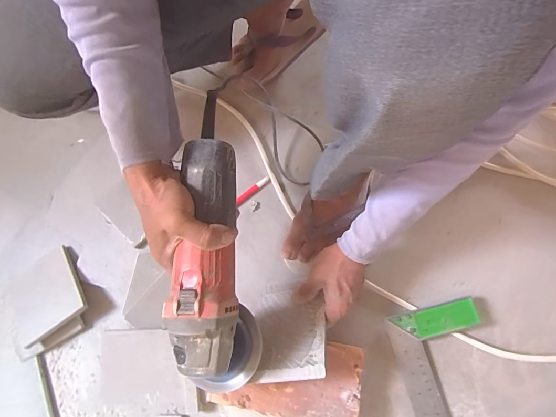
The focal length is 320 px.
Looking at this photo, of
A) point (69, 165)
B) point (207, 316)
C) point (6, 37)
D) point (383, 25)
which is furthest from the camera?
point (69, 165)

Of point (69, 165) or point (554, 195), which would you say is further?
point (69, 165)

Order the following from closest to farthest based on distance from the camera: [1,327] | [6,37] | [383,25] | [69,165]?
[383,25] < [6,37] < [1,327] < [69,165]

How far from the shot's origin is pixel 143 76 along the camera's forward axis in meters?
0.320

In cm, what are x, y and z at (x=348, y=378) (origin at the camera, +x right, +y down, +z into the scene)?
(8.9, 21.4, 40.6)

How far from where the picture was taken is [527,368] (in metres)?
0.434

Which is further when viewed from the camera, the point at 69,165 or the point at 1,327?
the point at 69,165

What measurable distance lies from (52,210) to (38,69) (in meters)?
0.254

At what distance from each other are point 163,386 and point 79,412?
12.3cm

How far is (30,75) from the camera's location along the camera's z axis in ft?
1.277

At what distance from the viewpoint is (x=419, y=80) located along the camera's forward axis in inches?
5.08

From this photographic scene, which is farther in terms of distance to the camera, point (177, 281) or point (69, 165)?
point (69, 165)

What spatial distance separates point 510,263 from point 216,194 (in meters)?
0.452

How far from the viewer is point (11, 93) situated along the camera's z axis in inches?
15.28

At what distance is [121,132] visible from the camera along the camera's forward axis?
31.4 cm

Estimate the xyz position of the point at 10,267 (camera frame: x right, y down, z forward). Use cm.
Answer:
(-41.6, 9.1, 52.0)

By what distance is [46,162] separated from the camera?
1.946 feet

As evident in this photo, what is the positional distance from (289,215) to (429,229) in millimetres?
222

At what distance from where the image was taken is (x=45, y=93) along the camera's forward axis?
1.327 ft

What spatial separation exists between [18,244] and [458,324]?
68.2 centimetres

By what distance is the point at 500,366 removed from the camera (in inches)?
17.27

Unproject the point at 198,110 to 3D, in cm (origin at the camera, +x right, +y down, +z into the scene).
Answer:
(-15.0, -18.6, 62.3)

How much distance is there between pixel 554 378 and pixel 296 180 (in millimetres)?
459
